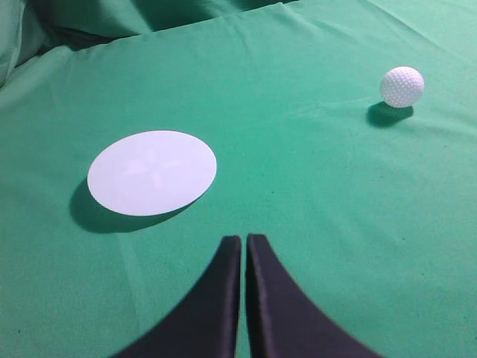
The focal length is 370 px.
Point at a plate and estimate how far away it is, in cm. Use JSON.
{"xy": [152, 172], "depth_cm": 34.6}
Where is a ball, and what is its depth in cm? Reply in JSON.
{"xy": [402, 86], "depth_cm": 35.4}
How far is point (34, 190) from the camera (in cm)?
36.2
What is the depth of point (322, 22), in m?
0.581
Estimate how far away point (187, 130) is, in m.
0.406
